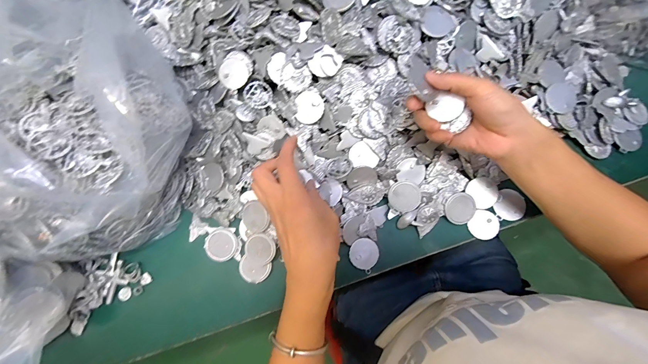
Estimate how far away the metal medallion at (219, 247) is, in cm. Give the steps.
Endpoints: (203, 246), (239, 246)
True size ≈ 4.5 cm
Size in pixels = 239 - 203 = 36 px
Focal length ≈ 300 px
Distance = focal length · true size / size in pixels = 300 · 4.5 / 36 = 37.5 cm
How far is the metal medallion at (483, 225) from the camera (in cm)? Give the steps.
Endpoints: (466, 225), (500, 225)
True size ≈ 4.3 cm
Size in pixels = 500 - 466 = 34 px
Distance = focal length · true size / size in pixels = 300 · 4.3 / 34 = 37.9 cm
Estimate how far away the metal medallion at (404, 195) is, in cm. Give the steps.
Endpoints: (387, 196), (421, 196)
True size ≈ 4.4 cm
Size in pixels = 421 - 387 = 34 px
Distance = focal length · true size / size in pixels = 300 · 4.4 / 34 = 38.8 cm
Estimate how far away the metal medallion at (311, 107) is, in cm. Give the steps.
Endpoints: (309, 90), (309, 124)
True size ≈ 4.1 cm
Size in pixels = 124 - 90 = 34 px
Distance = focal length · true size / size in pixels = 300 · 4.1 / 34 = 36.2 cm
